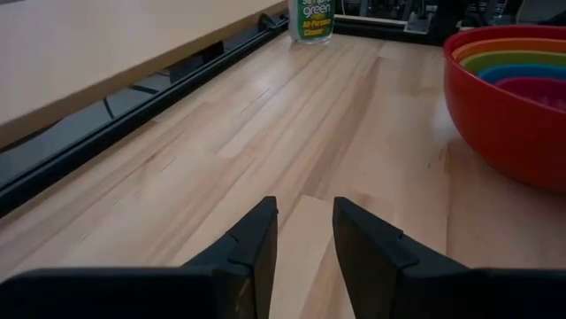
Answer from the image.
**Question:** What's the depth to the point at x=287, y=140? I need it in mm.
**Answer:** 368 millimeters.

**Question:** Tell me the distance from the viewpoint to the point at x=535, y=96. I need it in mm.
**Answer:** Approximately 358 millimeters.

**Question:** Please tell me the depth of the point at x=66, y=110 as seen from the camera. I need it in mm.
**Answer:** Its depth is about 397 millimeters.

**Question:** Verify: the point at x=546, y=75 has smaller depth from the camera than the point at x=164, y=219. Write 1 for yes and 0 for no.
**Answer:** 0

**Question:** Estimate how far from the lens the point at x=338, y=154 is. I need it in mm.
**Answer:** About 345 millimeters from the camera.

